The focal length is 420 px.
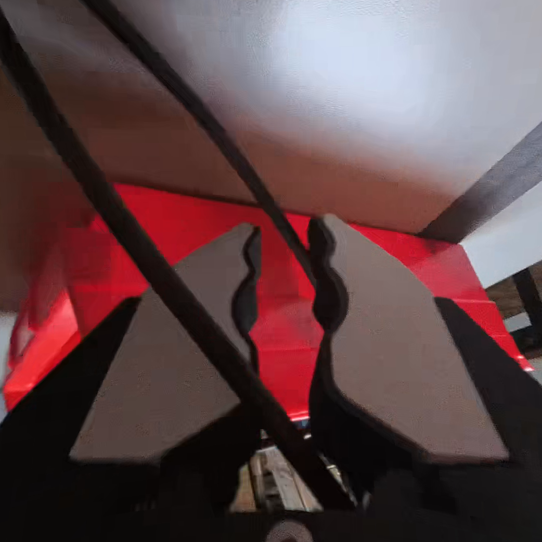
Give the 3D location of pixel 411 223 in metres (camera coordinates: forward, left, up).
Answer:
(0.271, -0.093, 0.032)

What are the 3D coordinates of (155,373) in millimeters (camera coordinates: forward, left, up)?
(79, 21, -18)

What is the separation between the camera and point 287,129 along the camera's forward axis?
164 millimetres

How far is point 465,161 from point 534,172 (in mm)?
58

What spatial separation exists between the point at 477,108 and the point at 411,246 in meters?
0.117

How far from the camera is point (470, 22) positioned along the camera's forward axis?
0.128 metres

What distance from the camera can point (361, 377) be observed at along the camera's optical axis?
76mm

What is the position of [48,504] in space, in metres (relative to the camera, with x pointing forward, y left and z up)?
(0.060, 0.030, -0.032)

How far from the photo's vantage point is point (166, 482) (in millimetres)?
63

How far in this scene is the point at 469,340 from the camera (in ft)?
0.270

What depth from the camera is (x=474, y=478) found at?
0.061m

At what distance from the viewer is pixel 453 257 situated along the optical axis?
0.302 m

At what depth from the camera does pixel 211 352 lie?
75 mm

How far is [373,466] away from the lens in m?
0.070
